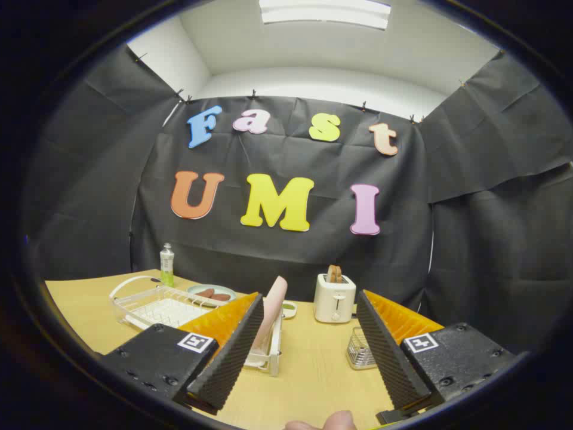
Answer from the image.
Input: What's the range from the camera to the toaster at 334,298? I need it in inches. No need to be exact. Leave out the unit.
Output: 21
Input: What is the Euclidean distance between pixel 253,280 and the toaster at 334,298? I need it in inches. No need to be exact. Leave out the unit.
Output: 18
Input: Depth reading at pixel 327,332? I need it in inches. No need to be exact. Leave out the unit.
Output: 18
Input: Please tell me whether pixel 326,88 or pixel 159,202 is farther from the camera.
Output: pixel 326,88
Input: If I drew a straight line from pixel 322,96 to pixel 159,202, how long would it be? I need it in inches. No need to be exact. Leave out the unit.
Output: 53
Input: what is distance of pixel 322,96 to the camera
I need it in inches. No need to be exact. Leave out the unit.
Output: 45
Input: is pixel 308,85 more distant from the lens than pixel 417,309
Output: Yes
